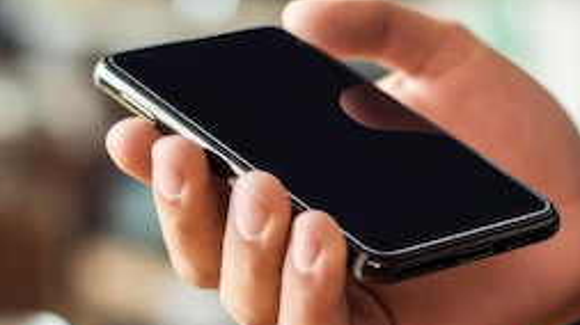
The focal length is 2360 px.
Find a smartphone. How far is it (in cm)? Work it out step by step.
Position in the image: (333, 147)
Edges: (108, 56), (539, 239)
Span in pixels = √((539 - 108)² + (239 - 56)²) = 468 px
Physical span ≈ 12.8 cm
Depth = focal length · physical span / span in pixels = 2360 · 12.8 / 468 = 64.5 cm
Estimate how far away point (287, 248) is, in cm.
61.0
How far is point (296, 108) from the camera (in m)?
0.658
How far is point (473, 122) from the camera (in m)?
0.716
